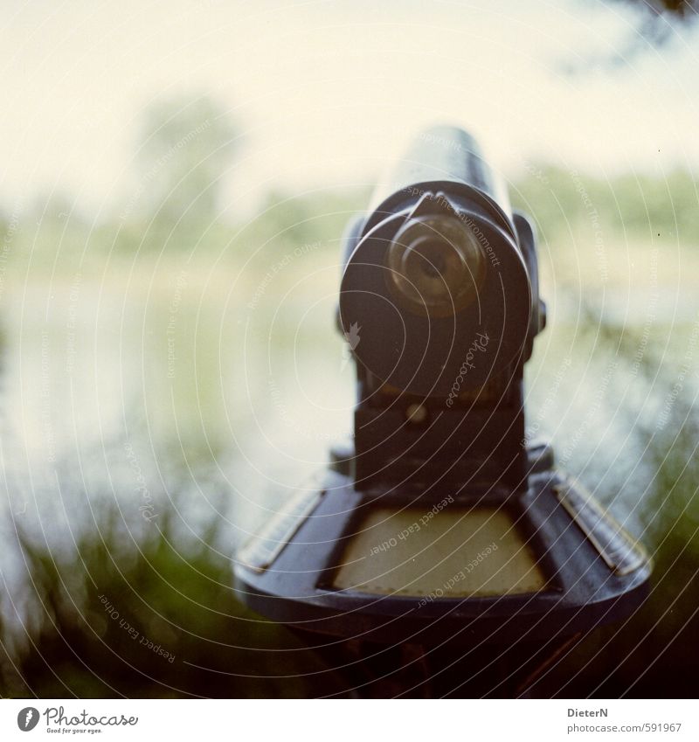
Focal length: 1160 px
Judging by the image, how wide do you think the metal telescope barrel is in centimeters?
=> 13.9
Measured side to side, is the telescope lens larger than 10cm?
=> Nope.
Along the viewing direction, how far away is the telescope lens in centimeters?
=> 86.5
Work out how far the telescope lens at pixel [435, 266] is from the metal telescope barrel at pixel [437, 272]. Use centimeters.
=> 0.4
